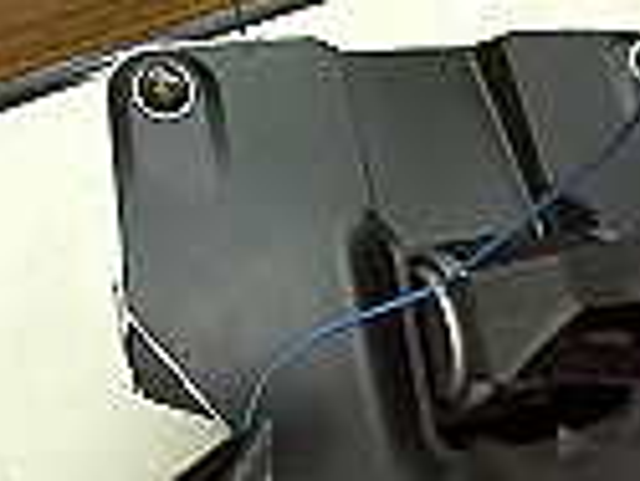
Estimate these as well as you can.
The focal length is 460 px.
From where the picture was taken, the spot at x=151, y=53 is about seventeen inches away.
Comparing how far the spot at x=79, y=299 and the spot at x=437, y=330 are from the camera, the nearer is the spot at x=437, y=330.
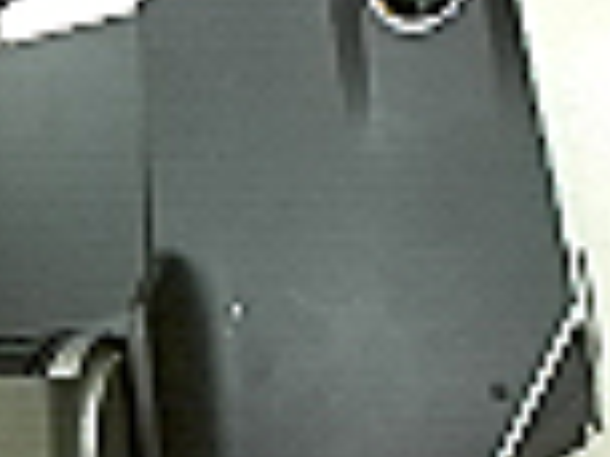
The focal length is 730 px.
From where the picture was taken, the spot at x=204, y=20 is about eighteen inches away.
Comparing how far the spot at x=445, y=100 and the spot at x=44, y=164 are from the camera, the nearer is the spot at x=445, y=100.
